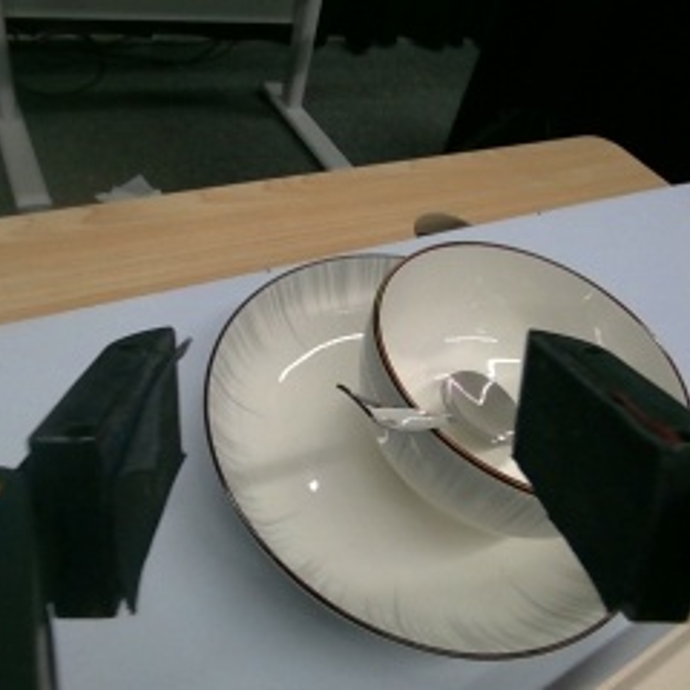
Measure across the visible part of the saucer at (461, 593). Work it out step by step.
Physical size ≈ 16.1 cm
Edges: (260, 287), (478, 656)
Size in pixels = √((478 - 260)² + (656 - 287)²) = 429 px
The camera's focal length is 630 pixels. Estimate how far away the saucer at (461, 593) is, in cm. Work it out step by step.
Distance = focal length × physical size / size in pixels = 630 × 16.1 / 429 = 23.6 cm
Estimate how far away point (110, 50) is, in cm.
181.0
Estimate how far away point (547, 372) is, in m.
0.092
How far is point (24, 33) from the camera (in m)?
1.716
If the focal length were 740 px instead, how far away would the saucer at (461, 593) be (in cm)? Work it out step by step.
Distance = focal length × physical size / size in pixels = 740 × 16.1 / 429 = 27.8 cm
